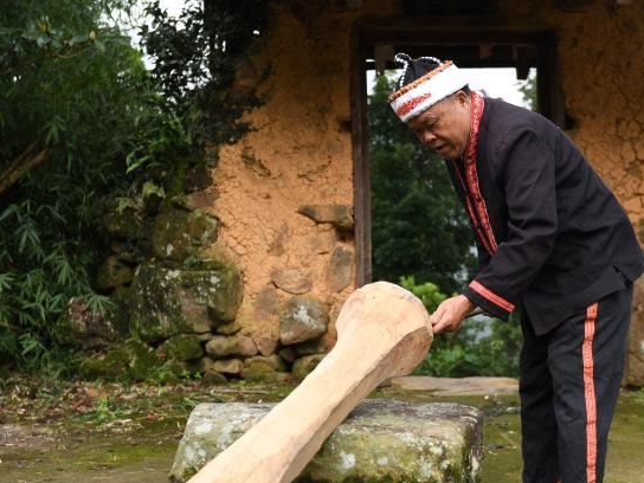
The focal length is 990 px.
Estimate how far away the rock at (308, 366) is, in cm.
657.4
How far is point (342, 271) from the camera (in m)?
6.652
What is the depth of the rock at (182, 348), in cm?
650.8
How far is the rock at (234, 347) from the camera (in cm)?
655.5
